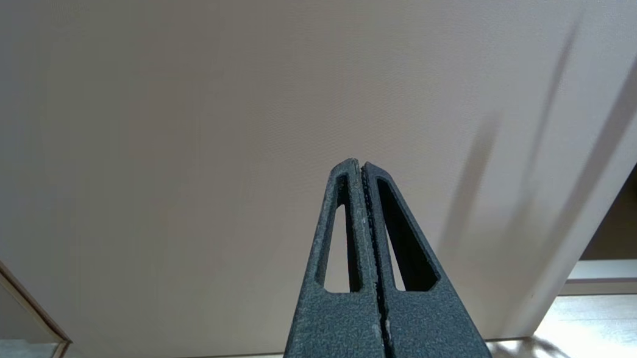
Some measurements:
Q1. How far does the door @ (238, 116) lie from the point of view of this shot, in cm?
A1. 46.8

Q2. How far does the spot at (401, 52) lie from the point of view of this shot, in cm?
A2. 42.6

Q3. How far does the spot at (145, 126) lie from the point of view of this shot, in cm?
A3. 47.3

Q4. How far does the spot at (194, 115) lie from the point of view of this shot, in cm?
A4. 46.5

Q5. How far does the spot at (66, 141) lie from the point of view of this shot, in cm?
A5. 48.3

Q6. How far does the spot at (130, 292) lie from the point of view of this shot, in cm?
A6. 67.1

